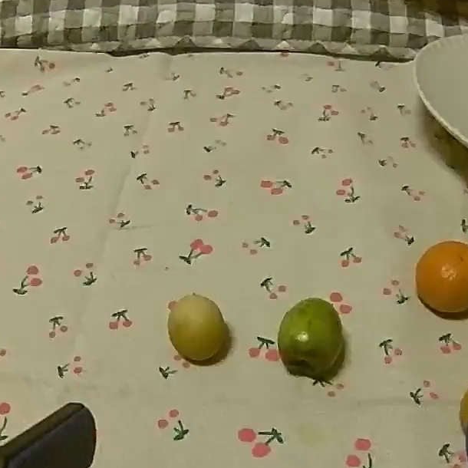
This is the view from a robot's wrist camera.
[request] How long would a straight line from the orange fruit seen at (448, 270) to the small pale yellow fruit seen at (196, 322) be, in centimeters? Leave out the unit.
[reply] 11.7
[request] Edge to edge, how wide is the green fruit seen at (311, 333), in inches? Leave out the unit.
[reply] 1.1
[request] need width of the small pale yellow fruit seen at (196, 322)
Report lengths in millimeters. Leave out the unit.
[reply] 25
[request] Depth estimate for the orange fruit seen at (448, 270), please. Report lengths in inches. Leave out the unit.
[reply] 10.2
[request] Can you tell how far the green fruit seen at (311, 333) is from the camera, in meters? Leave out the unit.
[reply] 0.234
